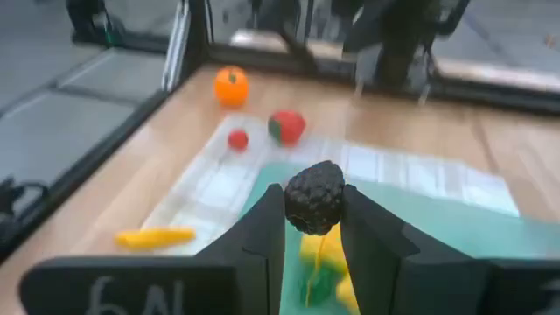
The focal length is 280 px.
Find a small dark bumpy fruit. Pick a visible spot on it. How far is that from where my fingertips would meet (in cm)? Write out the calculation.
Where the fingertips would meet: at (306, 203), depth ≈ 10.9 cm
Small dark bumpy fruit: at (313, 189), depth ≈ 10.4 cm
Forward = object depth − fingertip depth = 10.4 − 10.9 = -0.5 cm
Right of the fingertips ≈ 0.2 cm
Down from the fingertips ≈ -0.6 cm
Total distance = √(forward² + right² + down²) = √((-0.5)² + 0.2² + (-0.6)²) = 0.8 cm
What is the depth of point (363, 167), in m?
0.350
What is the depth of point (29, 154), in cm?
149.3
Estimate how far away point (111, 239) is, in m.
0.267
